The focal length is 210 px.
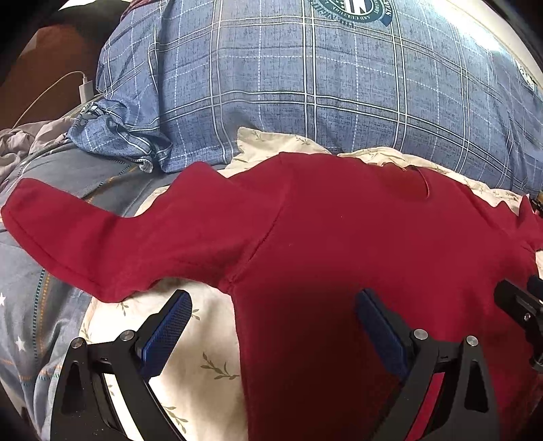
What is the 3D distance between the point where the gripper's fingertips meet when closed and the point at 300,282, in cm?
1.8

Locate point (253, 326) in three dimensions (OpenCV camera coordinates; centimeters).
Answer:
(-1.3, 5.7, 11.6)

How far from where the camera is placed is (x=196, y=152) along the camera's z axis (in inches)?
13.19

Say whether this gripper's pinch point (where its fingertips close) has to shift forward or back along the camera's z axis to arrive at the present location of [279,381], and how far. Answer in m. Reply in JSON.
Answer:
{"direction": "back", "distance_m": 0.037}

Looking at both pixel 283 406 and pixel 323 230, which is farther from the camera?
pixel 323 230

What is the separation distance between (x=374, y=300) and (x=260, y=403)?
0.09m

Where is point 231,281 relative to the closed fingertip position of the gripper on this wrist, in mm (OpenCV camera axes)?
(-29, 0, 8)

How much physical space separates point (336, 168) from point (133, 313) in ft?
0.84

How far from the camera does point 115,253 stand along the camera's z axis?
174 mm

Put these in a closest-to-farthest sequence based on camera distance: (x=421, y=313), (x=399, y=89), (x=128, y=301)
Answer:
(x=421, y=313) → (x=128, y=301) → (x=399, y=89)

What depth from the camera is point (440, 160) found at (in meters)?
0.28

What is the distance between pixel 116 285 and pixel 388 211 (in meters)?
0.27

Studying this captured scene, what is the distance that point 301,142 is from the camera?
29.5cm

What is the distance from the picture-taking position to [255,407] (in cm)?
8.4

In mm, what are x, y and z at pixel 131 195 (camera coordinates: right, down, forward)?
(-229, -56, 276)

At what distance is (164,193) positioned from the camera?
203 mm

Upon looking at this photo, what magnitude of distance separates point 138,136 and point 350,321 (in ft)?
1.29

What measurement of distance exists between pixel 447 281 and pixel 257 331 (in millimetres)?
158

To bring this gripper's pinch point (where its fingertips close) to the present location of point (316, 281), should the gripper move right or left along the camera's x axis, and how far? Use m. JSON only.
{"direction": "right", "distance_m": 0.029}

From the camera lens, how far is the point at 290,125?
0.957ft

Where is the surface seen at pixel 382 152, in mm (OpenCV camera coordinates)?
(173, -125, 285)

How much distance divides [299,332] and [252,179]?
0.16 meters

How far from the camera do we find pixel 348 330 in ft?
0.37

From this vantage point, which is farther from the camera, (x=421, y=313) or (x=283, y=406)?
(x=421, y=313)

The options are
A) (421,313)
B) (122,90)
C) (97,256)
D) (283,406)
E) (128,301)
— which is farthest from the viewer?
(122,90)

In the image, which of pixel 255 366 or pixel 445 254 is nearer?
pixel 255 366

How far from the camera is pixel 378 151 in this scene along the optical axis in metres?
0.29
